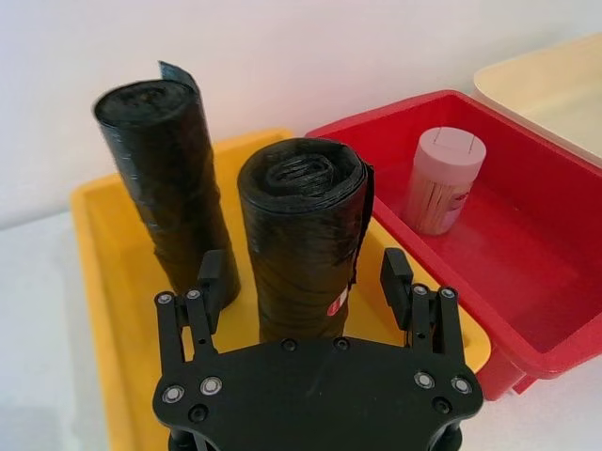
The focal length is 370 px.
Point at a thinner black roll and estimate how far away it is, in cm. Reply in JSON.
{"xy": [161, 179], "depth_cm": 18.1}
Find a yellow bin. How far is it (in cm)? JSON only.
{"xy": [104, 272], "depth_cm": 23.9}
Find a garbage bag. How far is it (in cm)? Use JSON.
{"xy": [301, 236], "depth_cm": 12.6}
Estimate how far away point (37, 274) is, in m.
0.301
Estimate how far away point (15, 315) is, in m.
0.276
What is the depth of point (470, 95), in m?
0.378
